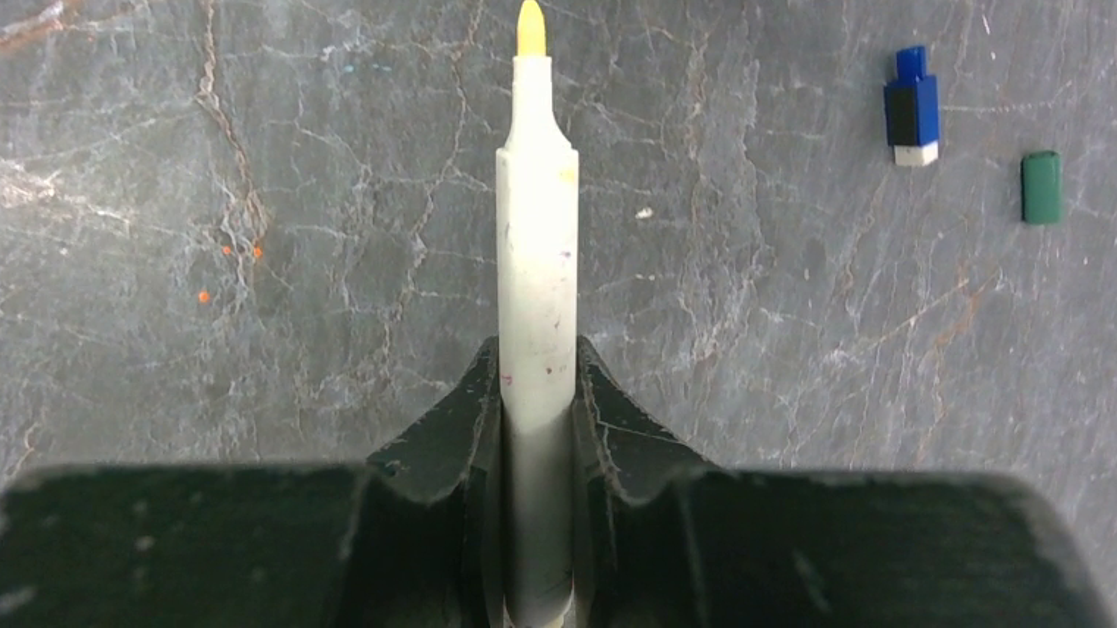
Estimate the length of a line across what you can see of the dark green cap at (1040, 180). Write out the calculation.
Real span ≈ 3.2 cm
Edge pixels: (1039, 152), (1044, 225)
Span in pixels = √((1044 - 1039)² + (225 - 152)²) = 73 px
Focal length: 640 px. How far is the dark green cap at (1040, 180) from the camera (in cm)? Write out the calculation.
Depth = focal length × real span / span in pixels = 640 × 3.2 / 73 = 28.1 cm
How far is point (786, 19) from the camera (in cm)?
19.8
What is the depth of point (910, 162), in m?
0.227
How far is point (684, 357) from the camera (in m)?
0.210
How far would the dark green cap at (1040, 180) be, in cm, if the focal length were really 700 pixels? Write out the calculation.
Depth = focal length × real span / span in pixels = 700 × 3.2 / 73 = 30.7 cm
